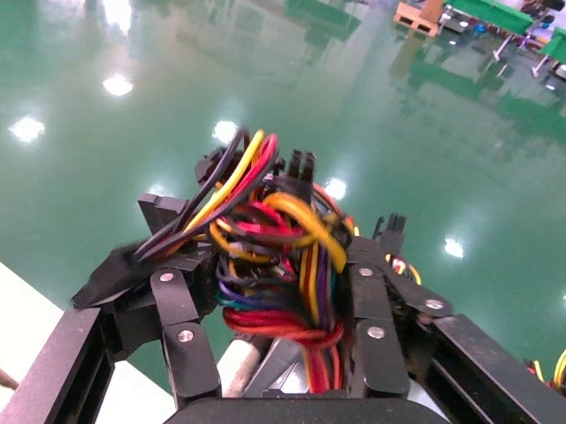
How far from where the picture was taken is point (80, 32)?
225.3cm

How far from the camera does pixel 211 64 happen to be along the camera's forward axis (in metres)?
2.44

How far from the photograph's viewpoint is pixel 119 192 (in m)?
1.51

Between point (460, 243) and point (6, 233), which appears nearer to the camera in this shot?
point (6, 233)

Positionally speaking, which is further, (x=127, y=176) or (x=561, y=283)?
(x=561, y=283)

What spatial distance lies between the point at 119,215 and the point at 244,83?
52.11 inches

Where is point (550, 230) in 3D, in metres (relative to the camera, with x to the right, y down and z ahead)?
(1.579, 0.108, 2.388)

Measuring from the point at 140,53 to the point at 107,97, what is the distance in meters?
0.55

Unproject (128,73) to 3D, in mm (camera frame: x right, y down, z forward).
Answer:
(-865, -775, 2101)

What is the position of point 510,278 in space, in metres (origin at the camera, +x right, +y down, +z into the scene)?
(1.125, 0.332, 1.985)

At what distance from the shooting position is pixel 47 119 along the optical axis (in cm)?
166.3

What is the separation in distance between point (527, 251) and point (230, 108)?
71.16 inches

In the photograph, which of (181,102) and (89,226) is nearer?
(89,226)

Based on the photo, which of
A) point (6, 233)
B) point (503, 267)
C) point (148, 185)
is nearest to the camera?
point (6, 233)

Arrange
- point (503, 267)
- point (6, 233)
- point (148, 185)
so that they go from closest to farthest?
point (6, 233), point (148, 185), point (503, 267)

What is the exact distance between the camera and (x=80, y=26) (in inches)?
90.85

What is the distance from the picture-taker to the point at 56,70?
193.0cm

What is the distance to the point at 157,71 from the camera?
219.8 centimetres

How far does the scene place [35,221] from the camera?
130.5cm

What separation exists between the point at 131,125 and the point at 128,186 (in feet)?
1.37

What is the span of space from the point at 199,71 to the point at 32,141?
3.681 feet

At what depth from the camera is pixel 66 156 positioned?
5.091 feet

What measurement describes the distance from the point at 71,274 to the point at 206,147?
889 mm
